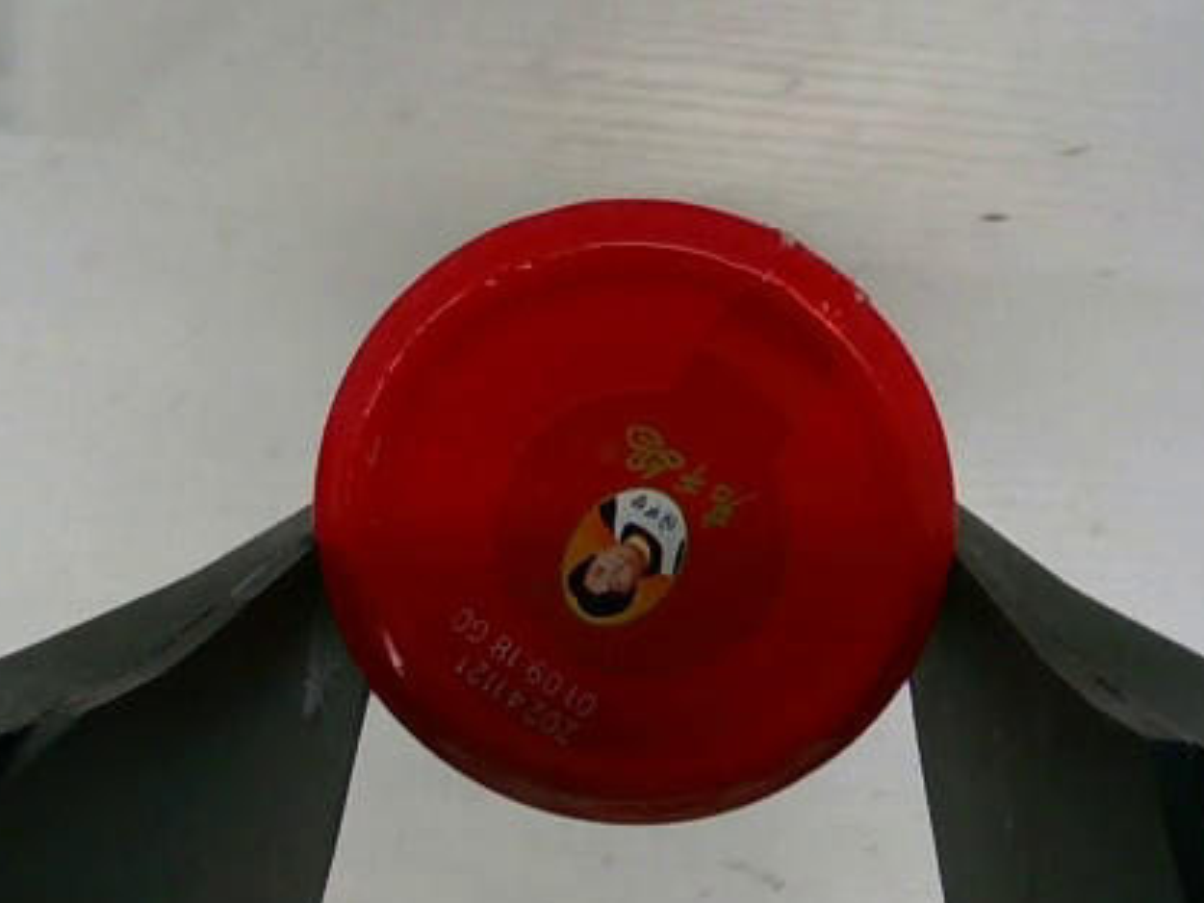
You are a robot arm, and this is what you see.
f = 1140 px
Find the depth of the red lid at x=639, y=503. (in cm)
11.6 centimeters.
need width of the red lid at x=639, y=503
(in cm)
6.6 centimeters.
